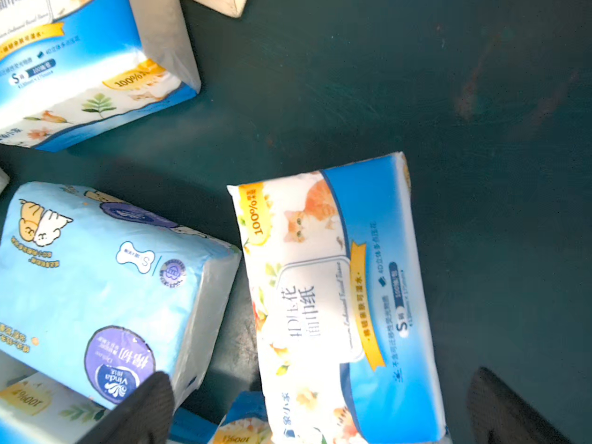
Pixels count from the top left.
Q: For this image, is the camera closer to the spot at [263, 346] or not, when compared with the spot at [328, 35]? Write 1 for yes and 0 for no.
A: 1
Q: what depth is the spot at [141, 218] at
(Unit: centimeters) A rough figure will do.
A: 21 cm
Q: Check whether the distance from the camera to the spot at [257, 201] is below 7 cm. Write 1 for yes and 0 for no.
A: 0
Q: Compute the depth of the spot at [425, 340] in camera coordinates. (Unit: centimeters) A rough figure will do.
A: 15 cm
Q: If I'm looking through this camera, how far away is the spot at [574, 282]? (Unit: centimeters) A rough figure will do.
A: 19 cm
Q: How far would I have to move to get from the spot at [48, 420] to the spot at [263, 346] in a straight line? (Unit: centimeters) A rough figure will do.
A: 14 cm
